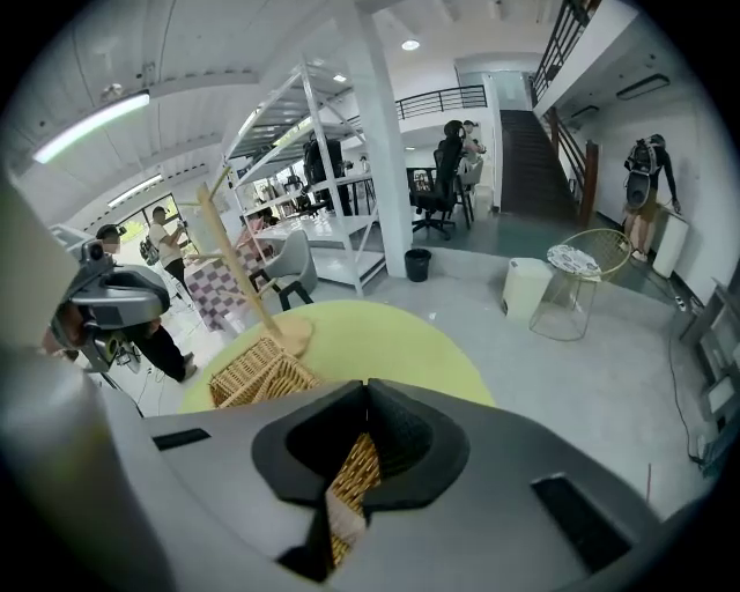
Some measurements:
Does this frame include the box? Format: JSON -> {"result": true}
